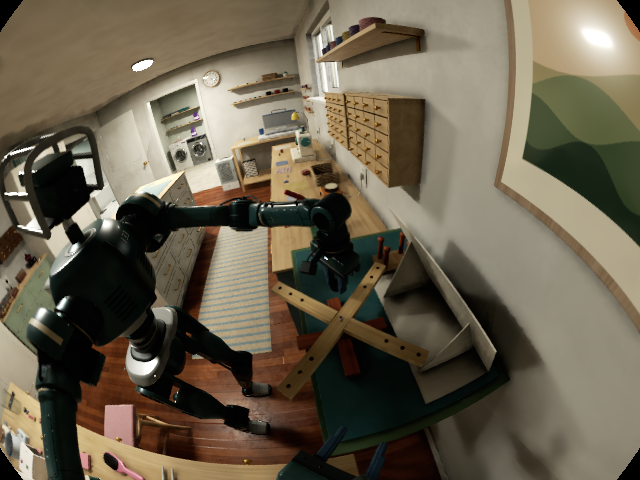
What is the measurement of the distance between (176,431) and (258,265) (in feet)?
5.433

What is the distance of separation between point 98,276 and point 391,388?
669 mm

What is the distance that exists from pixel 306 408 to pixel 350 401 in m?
0.958

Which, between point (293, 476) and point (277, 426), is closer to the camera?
point (293, 476)

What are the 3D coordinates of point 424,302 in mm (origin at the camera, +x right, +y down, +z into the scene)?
(310, 185, 618)

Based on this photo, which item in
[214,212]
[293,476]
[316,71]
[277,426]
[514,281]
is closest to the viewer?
[293,476]

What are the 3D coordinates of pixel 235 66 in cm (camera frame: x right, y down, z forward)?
(-137.4, -282.2, 282.1)

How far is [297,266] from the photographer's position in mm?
810

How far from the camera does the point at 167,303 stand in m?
1.560

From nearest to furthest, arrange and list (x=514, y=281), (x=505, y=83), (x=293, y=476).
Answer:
(x=293, y=476) < (x=505, y=83) < (x=514, y=281)

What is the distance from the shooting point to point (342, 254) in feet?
1.512

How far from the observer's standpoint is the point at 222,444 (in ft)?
3.013

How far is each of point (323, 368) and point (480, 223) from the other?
540mm

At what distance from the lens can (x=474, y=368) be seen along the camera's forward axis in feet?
1.396

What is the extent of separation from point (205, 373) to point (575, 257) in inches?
75.80

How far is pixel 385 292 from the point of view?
0.643m

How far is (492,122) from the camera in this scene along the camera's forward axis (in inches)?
14.05

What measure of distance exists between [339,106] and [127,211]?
1054 millimetres

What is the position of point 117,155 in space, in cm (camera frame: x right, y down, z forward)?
(-377.6, -157.6, 290.4)

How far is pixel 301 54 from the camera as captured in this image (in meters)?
2.456

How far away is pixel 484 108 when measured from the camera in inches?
14.30

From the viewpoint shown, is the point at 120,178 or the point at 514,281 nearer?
the point at 514,281

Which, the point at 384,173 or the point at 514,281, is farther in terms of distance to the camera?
the point at 384,173
